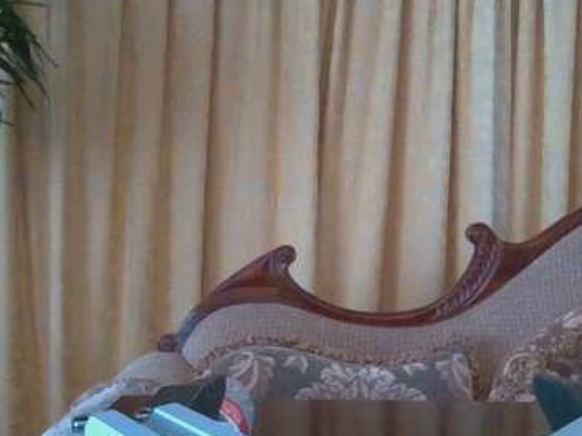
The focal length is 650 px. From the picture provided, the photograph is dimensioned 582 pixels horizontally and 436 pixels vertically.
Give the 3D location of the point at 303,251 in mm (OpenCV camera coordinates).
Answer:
(48, 121, 2327)

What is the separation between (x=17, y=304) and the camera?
2391 mm

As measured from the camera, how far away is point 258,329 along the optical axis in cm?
175.1

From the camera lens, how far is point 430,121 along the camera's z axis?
7.678ft

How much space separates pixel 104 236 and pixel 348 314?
40.44 inches

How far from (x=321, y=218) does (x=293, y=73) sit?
530 millimetres

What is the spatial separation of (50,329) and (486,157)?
1.655m

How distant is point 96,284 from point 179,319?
32.3 centimetres

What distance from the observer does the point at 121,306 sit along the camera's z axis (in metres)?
2.417

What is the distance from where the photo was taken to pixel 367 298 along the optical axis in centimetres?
236.1

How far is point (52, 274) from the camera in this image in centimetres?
234.8

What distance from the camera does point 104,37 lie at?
93.98 inches

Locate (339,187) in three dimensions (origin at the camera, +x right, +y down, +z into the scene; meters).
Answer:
(0.182, -0.112, 2.398)

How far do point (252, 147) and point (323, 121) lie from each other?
0.275 metres

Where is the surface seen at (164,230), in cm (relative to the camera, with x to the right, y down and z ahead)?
(-45.3, 4.6, 241.2)

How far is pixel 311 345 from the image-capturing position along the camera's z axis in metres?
1.664

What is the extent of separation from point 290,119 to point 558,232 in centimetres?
102.1

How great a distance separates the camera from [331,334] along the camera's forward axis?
1756 millimetres
